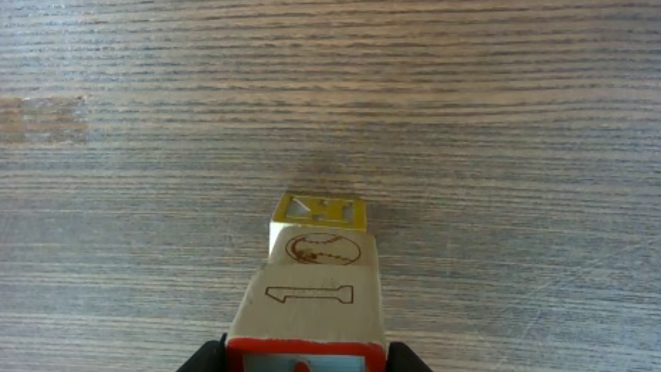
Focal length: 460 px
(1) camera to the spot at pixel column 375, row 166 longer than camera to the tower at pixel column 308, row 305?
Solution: yep
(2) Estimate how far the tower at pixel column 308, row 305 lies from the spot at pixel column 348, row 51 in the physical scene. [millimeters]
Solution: 93 millimeters or so.
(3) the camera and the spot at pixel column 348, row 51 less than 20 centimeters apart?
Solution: yep
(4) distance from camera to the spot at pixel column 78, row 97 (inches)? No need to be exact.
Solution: It's about 6 inches away.
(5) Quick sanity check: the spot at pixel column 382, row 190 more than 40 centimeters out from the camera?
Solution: nope
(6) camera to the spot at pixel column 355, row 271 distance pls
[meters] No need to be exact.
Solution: Roughly 0.11 meters from the viewpoint.
